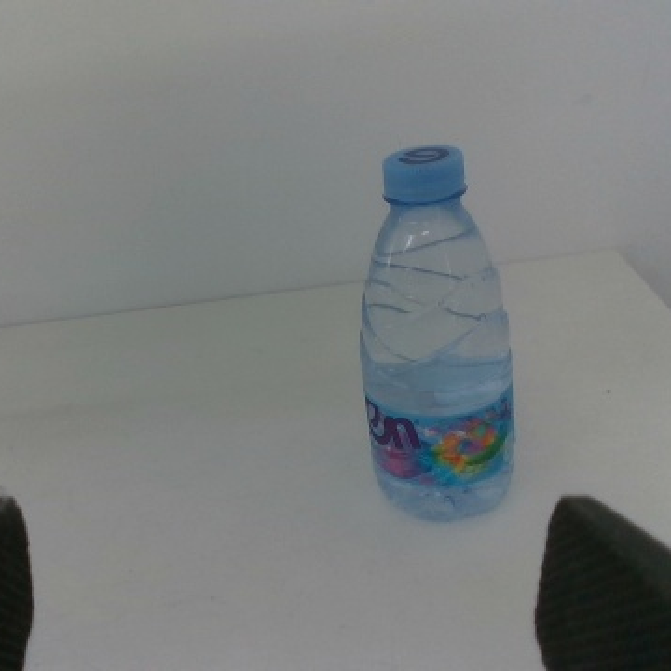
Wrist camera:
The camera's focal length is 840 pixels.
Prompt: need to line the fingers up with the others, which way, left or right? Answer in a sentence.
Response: From the hand's current position, the others are to the right.

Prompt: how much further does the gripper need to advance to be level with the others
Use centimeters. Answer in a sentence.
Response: Ignoring sideways offset, the others are ahead of the fingertips along the gripper's pointing direction by 21.1 cm.

